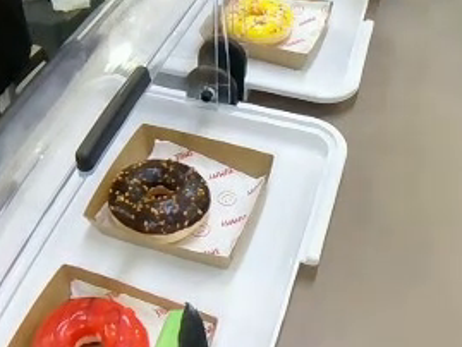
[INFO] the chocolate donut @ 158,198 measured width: 9 centimeters
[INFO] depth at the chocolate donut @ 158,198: 54 centimeters
